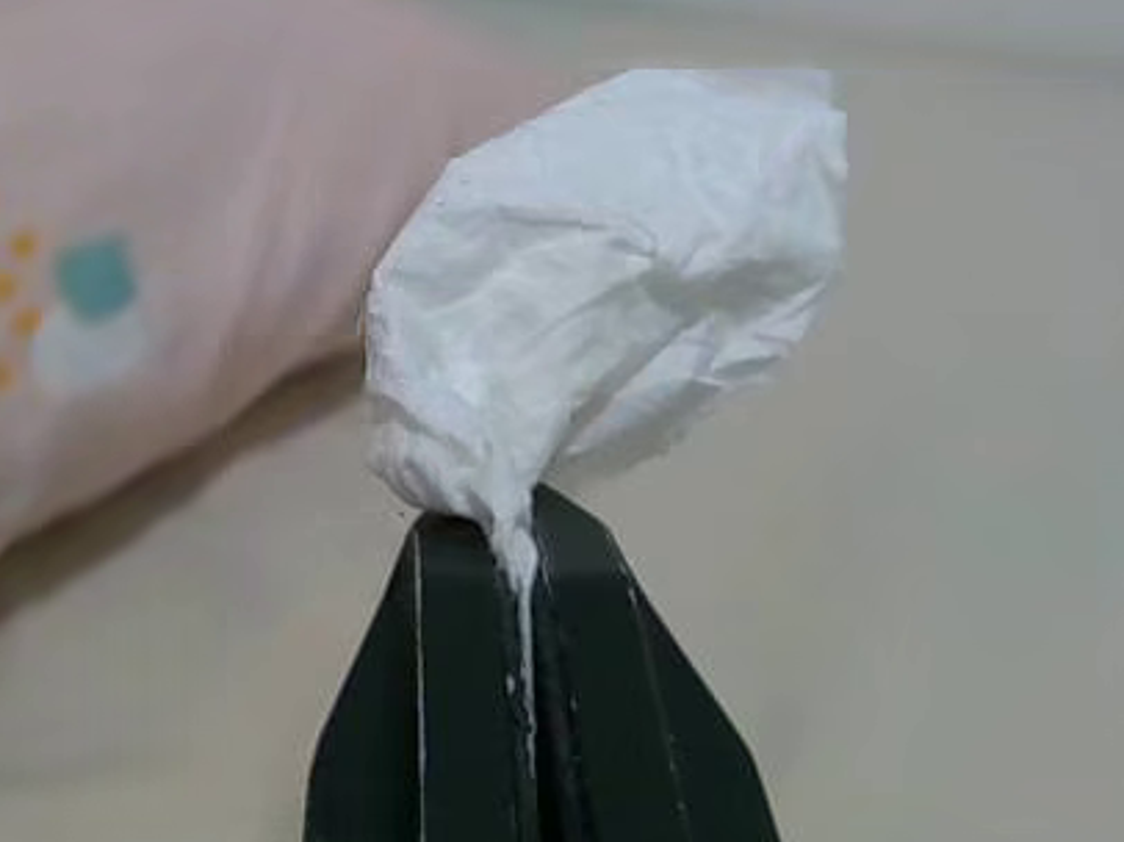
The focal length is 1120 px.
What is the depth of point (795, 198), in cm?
11.8
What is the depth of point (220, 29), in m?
0.385
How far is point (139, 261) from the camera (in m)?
0.315
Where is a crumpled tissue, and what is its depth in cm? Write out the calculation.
Location: (610, 281)
Edges: (485, 143), (715, 398)
Size in the image = sqrt((715 - 485)^2 + (398 - 143)^2) = 343 px
Physical size ≈ 3.7 cm
Depth = focal length * physical size / size in the image = 1120 * 3.7 / 343 = 12.1 cm
